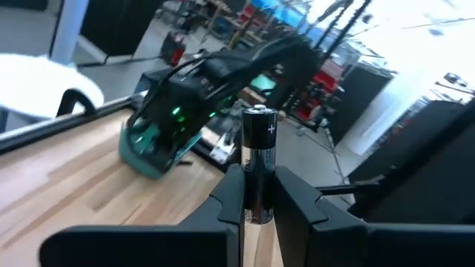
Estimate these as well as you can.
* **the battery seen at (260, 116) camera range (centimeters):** 9.3
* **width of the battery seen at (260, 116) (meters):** 0.013
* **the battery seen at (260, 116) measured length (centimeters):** 4.9
